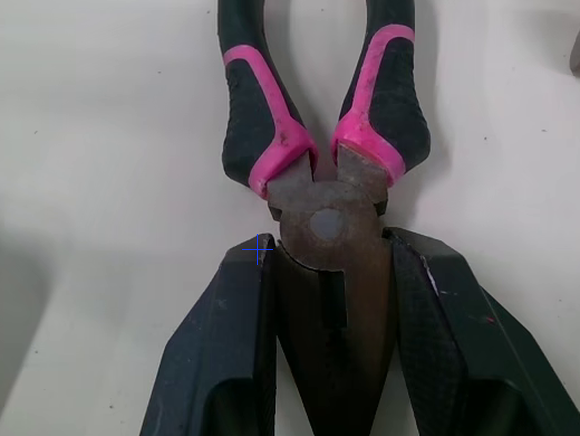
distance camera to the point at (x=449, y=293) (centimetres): 6.8
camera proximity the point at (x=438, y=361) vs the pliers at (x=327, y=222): point at (x=438, y=361)
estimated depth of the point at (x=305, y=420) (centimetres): 9.0
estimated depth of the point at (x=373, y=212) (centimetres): 9.0
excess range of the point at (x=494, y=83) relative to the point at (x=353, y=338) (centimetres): 3.6
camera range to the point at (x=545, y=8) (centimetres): 12.9
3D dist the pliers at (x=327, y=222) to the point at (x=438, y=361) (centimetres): 3.4
